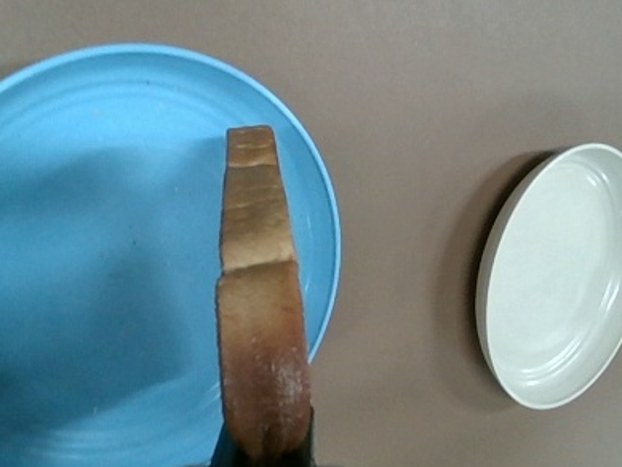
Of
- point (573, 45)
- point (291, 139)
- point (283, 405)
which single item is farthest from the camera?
point (573, 45)

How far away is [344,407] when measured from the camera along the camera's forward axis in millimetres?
383

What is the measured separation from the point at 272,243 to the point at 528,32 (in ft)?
1.124

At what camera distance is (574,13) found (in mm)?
433

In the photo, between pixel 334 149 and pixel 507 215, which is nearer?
pixel 334 149

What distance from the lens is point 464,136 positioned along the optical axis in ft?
1.295

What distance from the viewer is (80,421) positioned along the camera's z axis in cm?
27.7

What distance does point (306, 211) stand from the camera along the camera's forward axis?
319 millimetres

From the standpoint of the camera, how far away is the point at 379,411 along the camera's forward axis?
40.1 cm

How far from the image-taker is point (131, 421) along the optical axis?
29.1 cm

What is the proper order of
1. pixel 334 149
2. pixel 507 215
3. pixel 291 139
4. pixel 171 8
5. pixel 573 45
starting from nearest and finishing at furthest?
pixel 171 8 < pixel 291 139 < pixel 334 149 < pixel 507 215 < pixel 573 45

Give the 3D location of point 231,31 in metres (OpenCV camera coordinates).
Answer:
(-0.038, -0.096, 0.290)

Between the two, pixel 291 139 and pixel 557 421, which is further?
pixel 557 421

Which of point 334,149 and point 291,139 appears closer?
point 291,139

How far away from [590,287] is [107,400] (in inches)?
15.19

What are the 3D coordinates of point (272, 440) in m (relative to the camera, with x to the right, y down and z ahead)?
(-0.008, 0.043, 0.130)

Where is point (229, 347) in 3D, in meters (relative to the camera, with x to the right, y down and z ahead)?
(-0.017, 0.023, 0.127)

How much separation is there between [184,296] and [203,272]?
0.047 ft

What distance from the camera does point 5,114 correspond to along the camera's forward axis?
0.230m

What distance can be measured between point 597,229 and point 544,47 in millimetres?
156

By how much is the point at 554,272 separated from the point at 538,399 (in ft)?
0.310

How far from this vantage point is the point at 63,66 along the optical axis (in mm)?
232
